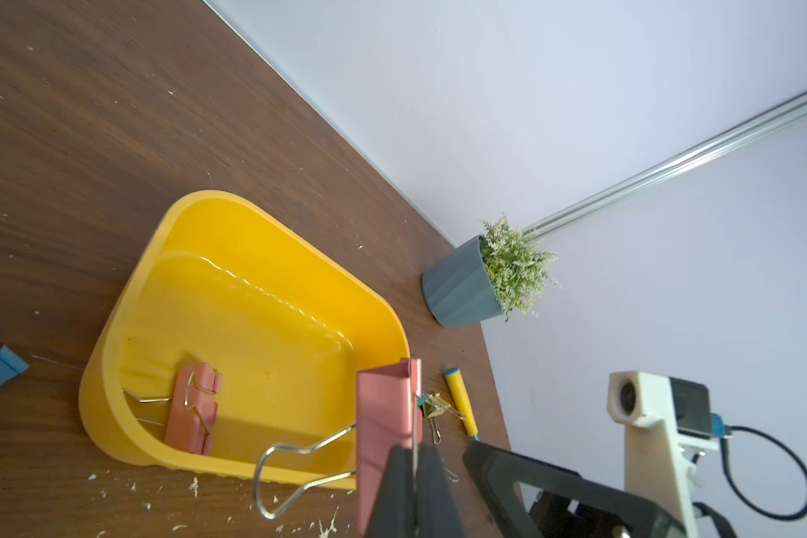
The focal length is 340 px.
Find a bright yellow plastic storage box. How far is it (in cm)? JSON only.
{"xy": [237, 299], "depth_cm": 28.9}
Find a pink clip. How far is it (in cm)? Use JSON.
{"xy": [193, 415], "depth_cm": 21.7}
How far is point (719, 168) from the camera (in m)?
0.729
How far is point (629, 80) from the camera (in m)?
0.602
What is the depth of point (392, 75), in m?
0.531
